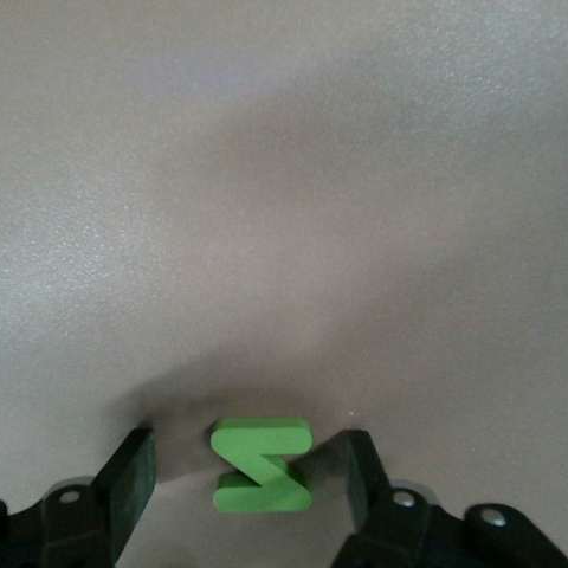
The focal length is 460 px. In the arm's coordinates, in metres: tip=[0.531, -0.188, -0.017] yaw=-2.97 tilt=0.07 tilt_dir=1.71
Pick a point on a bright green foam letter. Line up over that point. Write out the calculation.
Bright green foam letter: pixel (250, 443)
Spot straight below the gripper: (250, 462)
Error right in the image ≈ 0.002 m
Error up in the image ≈ 0.017 m
Image right, in the arm's axes = (cos(yaw), sin(yaw)) = (cos(-2.97), sin(-2.97)) = (-0.985, -0.171)
Image up, in the arm's axes = (-sin(yaw), cos(yaw)) = (0.171, -0.985)
Move = error right × image right + error up × image up = 0.002 × (-0.985, -0.171) + 0.017 × (0.171, -0.985) = (0.001, -0.017) m
Goal = tip + move = (0.531, -0.188) + (0.001, -0.017) = (0.532, -0.205) m
Length of the move = √(0.001² + (-0.017)²) = 0.017 m
Lined up to begin with (within 0.02 m)? 0.017 < 0.02, so yes
